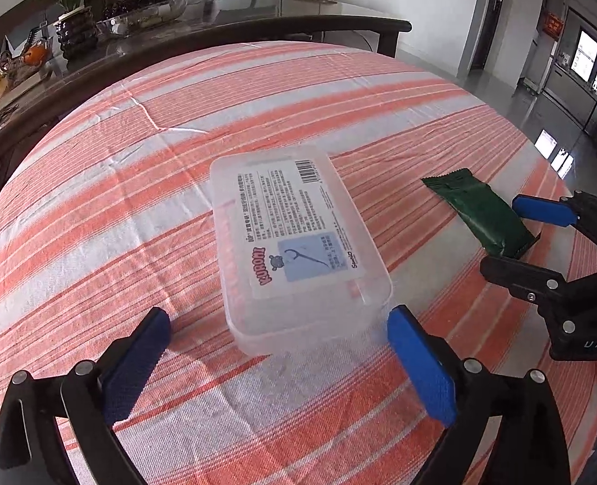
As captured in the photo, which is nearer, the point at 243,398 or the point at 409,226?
the point at 243,398

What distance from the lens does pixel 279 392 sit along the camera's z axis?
0.313ft

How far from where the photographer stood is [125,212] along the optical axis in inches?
5.56

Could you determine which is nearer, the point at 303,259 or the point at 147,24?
the point at 303,259

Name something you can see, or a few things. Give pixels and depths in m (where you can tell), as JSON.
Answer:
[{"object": "striped tablecloth", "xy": [104, 208], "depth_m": 0.143}, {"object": "clear plastic box", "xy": [293, 243]}]

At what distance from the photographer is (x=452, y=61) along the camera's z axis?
1.645 metres

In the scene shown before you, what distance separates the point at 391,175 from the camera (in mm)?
173

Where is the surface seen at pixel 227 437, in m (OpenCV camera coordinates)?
(-0.026, 0.077, 0.083)

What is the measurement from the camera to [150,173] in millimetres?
161

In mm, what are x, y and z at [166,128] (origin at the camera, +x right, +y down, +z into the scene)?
(-110, -97, 194)

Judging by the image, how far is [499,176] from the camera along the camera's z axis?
0.192 meters

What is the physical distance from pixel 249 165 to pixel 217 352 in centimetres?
8.5

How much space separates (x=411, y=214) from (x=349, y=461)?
135 millimetres

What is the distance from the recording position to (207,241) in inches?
5.27

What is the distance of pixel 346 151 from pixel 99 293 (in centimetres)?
18.1

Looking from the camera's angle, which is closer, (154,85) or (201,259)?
(201,259)

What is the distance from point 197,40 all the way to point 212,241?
0.393 metres

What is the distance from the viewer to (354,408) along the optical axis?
0.305 feet
